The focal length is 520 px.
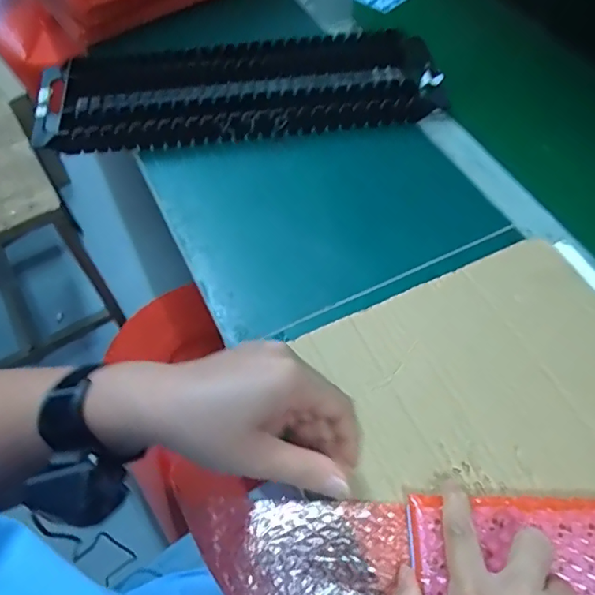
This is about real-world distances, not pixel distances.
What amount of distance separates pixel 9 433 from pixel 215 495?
0.462ft

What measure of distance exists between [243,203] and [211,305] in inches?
5.26

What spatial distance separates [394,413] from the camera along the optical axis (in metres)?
0.402

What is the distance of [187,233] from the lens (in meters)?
0.511

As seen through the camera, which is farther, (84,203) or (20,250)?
(84,203)

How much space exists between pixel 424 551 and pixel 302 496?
0.087 metres

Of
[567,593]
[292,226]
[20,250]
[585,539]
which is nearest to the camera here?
[567,593]

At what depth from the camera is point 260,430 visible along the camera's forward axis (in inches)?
11.88

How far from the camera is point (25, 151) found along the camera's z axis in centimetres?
100.9

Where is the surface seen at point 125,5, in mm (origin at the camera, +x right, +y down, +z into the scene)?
(-218, -371, 657)

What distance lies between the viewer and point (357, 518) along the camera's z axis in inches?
14.13

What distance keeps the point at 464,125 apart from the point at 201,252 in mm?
337

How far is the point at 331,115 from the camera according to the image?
0.576m

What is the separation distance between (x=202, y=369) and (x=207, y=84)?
43.8cm

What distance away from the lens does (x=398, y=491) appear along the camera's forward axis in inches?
14.69

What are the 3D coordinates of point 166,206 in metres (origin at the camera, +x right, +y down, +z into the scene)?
(-0.135, -0.094, 0.532)

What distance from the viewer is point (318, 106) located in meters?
0.566

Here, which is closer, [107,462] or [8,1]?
[107,462]

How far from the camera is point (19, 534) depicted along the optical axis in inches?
9.87

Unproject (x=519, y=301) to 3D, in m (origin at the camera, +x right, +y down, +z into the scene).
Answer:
(0.201, 0.003, 0.468)

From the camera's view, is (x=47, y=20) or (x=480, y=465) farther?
(x=47, y=20)

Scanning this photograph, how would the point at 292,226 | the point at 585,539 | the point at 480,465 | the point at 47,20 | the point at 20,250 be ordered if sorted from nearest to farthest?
the point at 585,539
the point at 480,465
the point at 292,226
the point at 20,250
the point at 47,20

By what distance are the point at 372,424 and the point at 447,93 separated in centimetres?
41.2
